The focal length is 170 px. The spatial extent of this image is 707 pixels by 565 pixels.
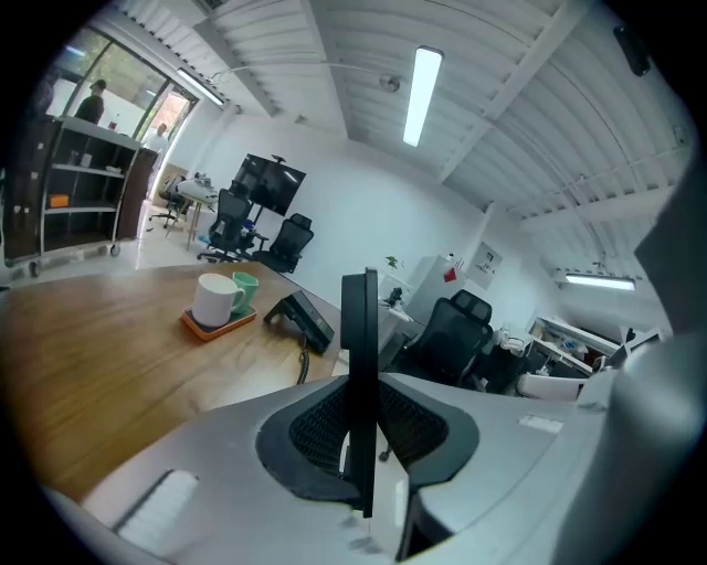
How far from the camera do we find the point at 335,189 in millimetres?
2115

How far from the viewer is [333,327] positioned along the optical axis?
599 millimetres

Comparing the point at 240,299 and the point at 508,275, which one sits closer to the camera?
the point at 240,299

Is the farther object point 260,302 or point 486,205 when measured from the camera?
point 486,205

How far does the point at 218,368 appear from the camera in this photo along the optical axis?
0.725 ft

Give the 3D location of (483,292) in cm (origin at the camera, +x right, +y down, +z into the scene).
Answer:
(175.8, 11.4, 194.6)

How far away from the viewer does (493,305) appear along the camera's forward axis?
6.425 feet

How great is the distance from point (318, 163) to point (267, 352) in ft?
8.587

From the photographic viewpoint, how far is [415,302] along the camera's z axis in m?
1.739

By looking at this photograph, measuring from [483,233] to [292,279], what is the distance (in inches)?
107.52

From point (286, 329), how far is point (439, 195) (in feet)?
8.236

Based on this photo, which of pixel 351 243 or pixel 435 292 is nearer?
pixel 435 292

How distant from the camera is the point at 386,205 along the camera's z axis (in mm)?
2098

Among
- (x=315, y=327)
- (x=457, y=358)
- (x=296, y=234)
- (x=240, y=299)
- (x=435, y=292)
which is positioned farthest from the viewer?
(x=296, y=234)

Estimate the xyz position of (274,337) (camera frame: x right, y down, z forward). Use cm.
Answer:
(-20.1, 13.2, 38.4)

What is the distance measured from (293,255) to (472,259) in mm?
2292

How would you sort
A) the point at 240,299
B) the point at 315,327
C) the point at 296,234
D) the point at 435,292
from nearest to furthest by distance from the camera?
1. the point at 240,299
2. the point at 315,327
3. the point at 435,292
4. the point at 296,234

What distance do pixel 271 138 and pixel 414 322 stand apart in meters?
3.521

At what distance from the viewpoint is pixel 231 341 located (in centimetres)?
29.1

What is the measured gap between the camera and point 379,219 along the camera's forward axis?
2.125 metres

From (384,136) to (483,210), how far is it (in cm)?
176.5

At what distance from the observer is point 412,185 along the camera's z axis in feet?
6.694

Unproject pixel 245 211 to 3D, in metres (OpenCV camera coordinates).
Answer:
(-1.127, -0.763, 1.466)
